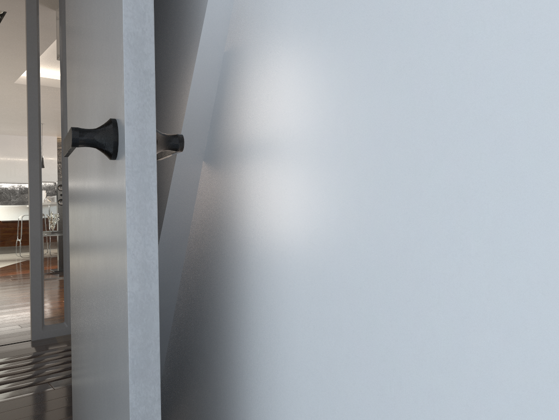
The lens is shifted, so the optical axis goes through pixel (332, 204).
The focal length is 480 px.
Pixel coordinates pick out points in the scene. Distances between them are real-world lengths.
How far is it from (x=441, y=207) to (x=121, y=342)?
0.52 m

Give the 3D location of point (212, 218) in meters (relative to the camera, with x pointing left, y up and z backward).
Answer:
(0.22, -0.02, -0.89)

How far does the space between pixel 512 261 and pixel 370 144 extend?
0.63 feet

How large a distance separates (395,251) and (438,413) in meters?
0.14

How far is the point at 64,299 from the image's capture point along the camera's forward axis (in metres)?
3.35

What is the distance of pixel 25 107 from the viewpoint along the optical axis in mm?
7560

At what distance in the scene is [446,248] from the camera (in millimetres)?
391

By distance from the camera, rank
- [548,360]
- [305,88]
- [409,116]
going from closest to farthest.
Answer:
[548,360]
[409,116]
[305,88]

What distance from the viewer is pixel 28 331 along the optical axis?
345 cm

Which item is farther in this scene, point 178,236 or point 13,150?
point 13,150

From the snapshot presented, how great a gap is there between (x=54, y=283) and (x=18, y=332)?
1.69 feet

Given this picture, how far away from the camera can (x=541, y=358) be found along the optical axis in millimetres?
320

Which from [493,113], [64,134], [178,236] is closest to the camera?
[493,113]

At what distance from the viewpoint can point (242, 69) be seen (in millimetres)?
755

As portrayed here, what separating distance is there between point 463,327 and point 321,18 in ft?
1.23

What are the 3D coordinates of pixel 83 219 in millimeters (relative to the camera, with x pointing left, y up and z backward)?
(560, -31, -1082)

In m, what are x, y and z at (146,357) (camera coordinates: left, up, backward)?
(0.25, -0.21, -0.65)

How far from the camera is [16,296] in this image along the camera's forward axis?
4.89 meters

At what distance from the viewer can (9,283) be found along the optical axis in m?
5.80

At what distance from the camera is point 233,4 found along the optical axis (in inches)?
30.8

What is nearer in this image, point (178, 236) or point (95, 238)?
point (95, 238)

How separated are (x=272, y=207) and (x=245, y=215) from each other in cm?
10
